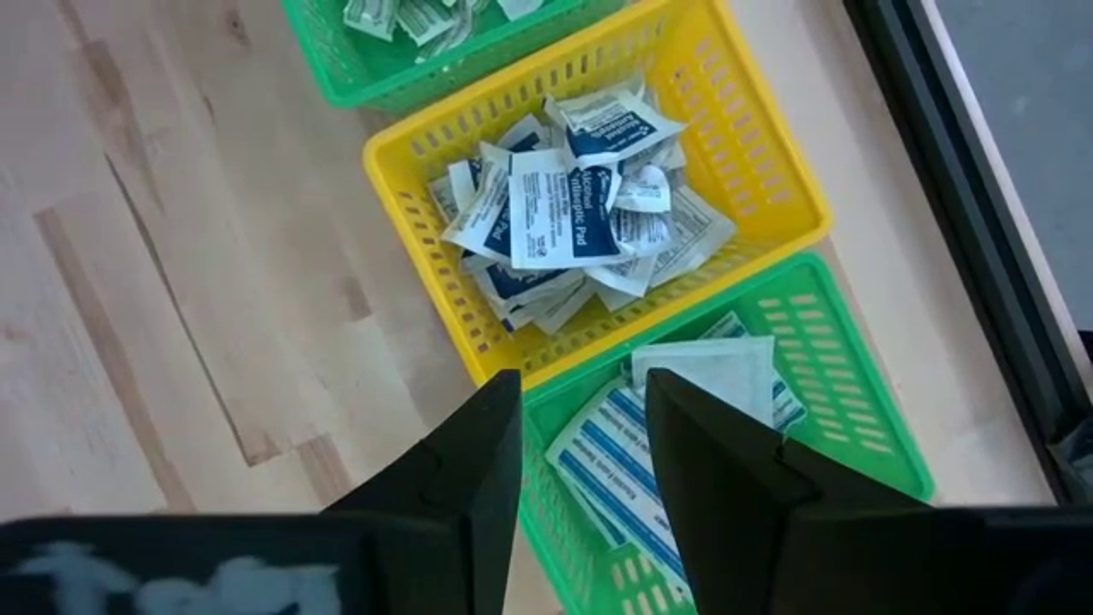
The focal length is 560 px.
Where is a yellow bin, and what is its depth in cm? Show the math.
Pixel: (673, 40)
Edge pixels: (423, 276), (772, 101)
Size in pixels = √((772 − 423)² + (276 − 101)²) = 390 px
Real size ≈ 15.1 cm
Depth = focal length × real size / size in pixels = 560 × 15.1 / 390 = 21.7 cm
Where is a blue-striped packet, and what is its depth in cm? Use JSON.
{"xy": [791, 410], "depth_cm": 26.7}
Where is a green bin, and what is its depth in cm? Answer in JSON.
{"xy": [788, 304], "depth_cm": 24.4}
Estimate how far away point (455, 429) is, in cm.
8.0
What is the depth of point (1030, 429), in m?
0.271
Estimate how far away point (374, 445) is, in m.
0.271
